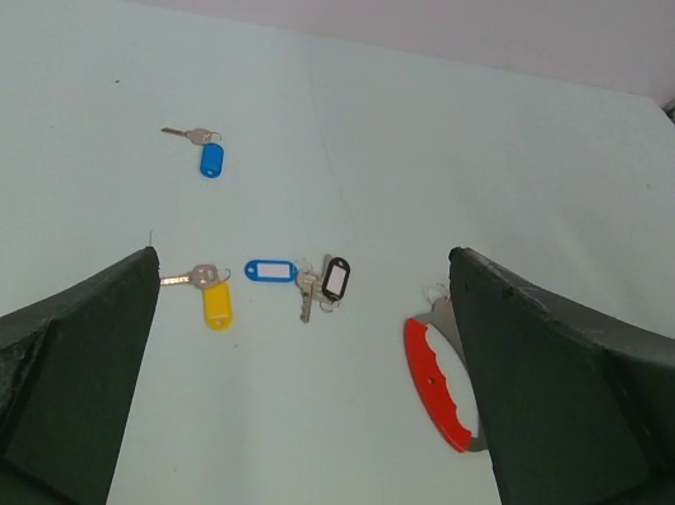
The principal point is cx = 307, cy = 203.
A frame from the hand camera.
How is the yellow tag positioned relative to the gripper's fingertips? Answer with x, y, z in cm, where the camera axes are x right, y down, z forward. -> (-7.6, 6.1, 27.7)
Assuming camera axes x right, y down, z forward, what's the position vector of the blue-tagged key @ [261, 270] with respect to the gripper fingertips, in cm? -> (-4.0, 4.4, 30.7)
